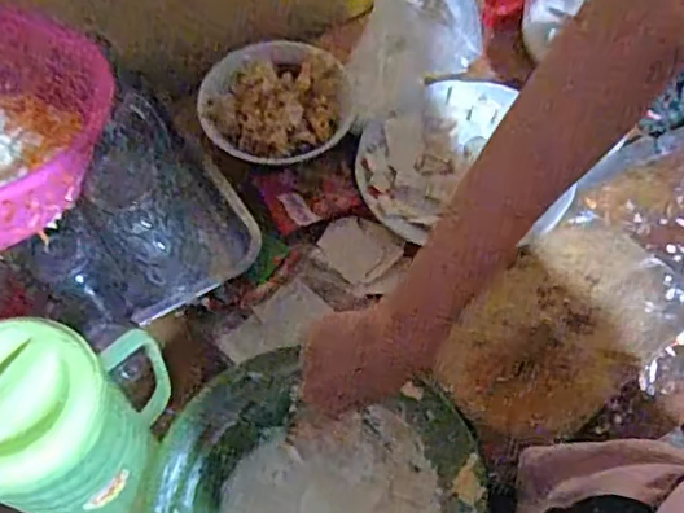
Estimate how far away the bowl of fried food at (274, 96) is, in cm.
73.4
